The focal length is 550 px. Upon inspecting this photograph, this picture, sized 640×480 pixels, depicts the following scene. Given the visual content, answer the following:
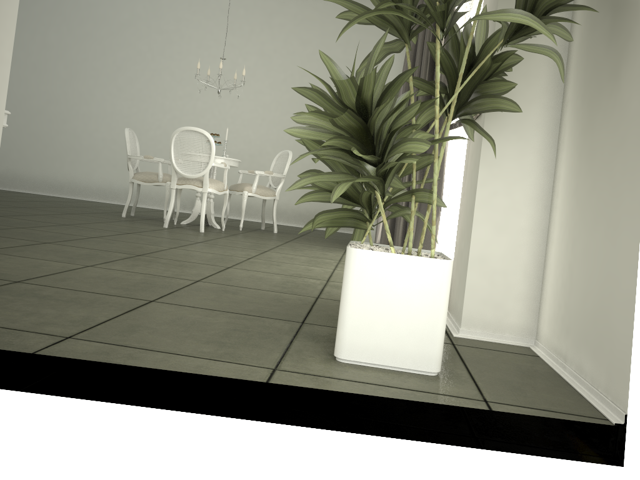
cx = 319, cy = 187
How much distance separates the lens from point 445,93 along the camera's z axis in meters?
2.08

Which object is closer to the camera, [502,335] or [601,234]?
[601,234]

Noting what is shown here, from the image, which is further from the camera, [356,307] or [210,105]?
[210,105]

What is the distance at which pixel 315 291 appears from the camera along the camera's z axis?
9.60 feet

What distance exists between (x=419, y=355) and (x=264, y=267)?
2.07 meters

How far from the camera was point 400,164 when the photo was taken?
1725 mm

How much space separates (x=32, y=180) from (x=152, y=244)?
6.26 meters

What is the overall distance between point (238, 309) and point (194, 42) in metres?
7.56

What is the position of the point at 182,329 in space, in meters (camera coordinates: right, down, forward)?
(-0.46, 0.48, 1.85)

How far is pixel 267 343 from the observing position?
1.81 m

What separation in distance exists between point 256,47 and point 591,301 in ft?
25.9

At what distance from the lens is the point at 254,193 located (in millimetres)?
6625

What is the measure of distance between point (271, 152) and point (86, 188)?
316 cm

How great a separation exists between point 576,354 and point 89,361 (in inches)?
61.6

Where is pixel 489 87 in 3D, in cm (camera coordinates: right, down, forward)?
(62, -37, 202)

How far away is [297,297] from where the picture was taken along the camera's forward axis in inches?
106

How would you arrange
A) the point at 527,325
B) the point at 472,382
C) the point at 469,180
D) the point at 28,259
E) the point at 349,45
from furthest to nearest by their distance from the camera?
the point at 349,45, the point at 28,259, the point at 469,180, the point at 527,325, the point at 472,382

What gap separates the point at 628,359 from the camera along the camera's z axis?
1460 millimetres

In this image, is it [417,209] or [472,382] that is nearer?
[472,382]

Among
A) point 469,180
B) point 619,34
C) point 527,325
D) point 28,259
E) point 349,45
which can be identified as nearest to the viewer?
point 619,34

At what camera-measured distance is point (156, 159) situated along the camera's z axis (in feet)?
21.0

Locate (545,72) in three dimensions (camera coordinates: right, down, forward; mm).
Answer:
(929, -476, 2269)

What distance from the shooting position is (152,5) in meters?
9.13
